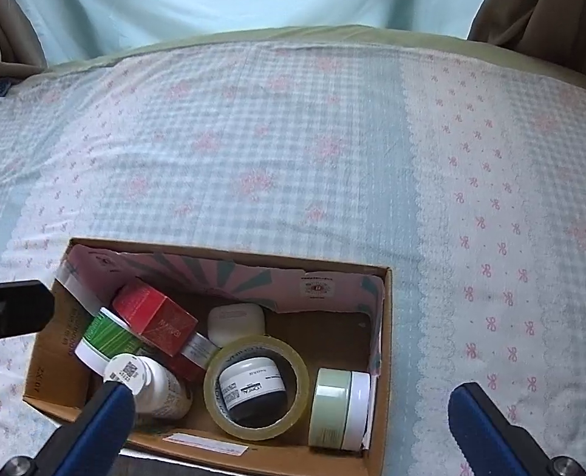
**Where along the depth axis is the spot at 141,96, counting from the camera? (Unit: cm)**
60.4 cm

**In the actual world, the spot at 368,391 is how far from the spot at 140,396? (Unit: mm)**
177 mm

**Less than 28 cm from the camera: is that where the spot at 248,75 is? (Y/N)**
N

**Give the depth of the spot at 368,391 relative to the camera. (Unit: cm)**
26.6 cm

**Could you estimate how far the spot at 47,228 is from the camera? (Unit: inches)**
18.7 in

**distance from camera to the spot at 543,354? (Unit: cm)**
31.5 cm

